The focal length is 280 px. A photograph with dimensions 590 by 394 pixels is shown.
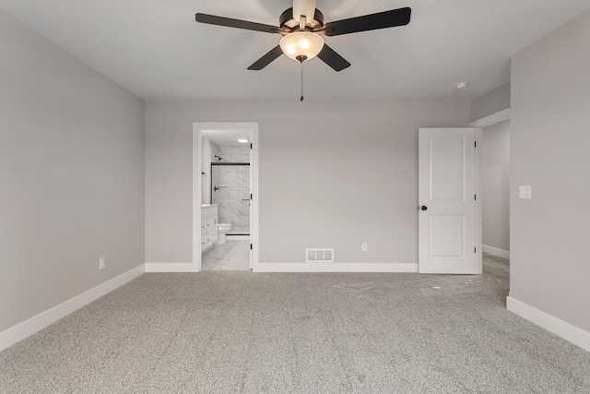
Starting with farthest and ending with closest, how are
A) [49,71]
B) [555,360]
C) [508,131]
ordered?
[508,131] → [49,71] → [555,360]

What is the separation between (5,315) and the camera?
6.47 feet

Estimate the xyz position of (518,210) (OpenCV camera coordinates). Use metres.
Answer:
(2.07, 0.13, 2.55)

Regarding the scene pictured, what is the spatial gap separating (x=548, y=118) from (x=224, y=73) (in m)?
3.03

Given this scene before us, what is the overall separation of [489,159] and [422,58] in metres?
3.42

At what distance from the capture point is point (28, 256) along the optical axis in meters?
2.16

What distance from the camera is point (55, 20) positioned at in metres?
2.10

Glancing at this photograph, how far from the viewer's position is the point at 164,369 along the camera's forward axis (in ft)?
5.59

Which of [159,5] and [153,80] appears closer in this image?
[159,5]

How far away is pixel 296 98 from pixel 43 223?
302 centimetres

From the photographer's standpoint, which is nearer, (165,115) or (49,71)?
(49,71)

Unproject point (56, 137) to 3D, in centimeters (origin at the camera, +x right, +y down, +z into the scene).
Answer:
(-211, -52, 244)

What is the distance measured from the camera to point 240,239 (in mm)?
6855

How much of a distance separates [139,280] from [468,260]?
4.38 m

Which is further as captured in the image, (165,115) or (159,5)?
(165,115)

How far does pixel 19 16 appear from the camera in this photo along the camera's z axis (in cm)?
204

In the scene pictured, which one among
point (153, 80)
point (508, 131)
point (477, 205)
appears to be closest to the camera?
point (153, 80)

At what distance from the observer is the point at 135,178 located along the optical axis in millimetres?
3666

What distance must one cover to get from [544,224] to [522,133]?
2.75ft

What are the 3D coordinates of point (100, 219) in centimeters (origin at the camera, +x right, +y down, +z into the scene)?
(-212, 24, 299)

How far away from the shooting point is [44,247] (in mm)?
2316

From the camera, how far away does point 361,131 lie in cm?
393

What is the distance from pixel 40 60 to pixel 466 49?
3.68 metres
